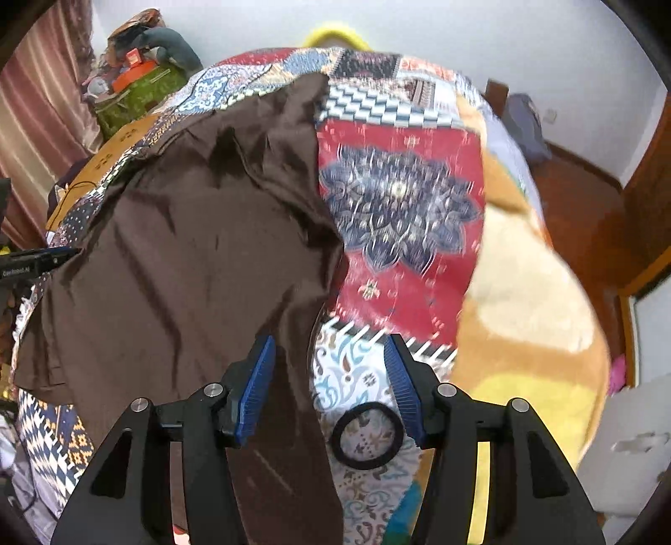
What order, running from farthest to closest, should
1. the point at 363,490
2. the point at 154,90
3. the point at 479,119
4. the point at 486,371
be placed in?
the point at 154,90, the point at 479,119, the point at 486,371, the point at 363,490

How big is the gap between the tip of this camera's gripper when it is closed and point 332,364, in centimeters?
2.3

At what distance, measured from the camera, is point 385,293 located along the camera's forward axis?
16.8 cm

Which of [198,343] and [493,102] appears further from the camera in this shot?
[493,102]

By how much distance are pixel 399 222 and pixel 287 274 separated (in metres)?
0.083

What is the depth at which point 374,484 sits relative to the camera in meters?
0.108

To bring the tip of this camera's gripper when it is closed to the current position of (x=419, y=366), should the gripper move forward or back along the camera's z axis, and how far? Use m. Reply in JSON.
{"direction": "back", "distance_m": 0.041}

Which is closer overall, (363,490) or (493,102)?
(363,490)

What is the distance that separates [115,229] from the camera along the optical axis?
17.7 centimetres

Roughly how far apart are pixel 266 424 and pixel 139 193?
23.7 centimetres

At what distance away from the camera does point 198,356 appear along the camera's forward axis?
14.2 cm

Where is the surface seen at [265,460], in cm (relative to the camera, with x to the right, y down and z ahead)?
(-3.2, 9.4, 10.7)

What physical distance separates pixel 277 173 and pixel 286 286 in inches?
3.35

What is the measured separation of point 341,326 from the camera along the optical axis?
159mm

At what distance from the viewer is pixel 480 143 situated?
17.9 centimetres

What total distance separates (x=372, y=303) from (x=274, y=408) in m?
0.089

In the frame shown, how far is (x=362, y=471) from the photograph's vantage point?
113 millimetres

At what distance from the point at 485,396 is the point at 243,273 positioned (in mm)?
173

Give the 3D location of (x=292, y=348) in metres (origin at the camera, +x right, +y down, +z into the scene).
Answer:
(-0.020, 0.039, 0.141)

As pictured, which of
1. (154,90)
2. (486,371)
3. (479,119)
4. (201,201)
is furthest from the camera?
(154,90)

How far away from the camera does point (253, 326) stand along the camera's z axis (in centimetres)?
15.0

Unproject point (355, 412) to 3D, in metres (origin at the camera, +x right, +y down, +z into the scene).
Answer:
(0.015, 0.075, 0.131)

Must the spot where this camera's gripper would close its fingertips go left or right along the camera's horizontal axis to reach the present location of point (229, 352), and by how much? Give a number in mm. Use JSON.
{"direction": "left", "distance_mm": 60}

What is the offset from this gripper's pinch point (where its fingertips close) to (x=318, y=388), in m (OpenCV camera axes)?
(-0.006, 0.026, 0.009)

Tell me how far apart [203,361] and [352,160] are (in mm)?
175

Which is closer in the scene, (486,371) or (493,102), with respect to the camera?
(486,371)

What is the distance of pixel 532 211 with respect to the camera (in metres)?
0.180
